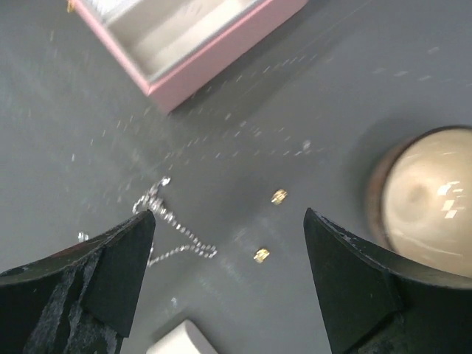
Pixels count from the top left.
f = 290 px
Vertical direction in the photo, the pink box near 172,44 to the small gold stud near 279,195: down.
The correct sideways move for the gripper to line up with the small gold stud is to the right.
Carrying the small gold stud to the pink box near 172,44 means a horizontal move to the left in the frame.
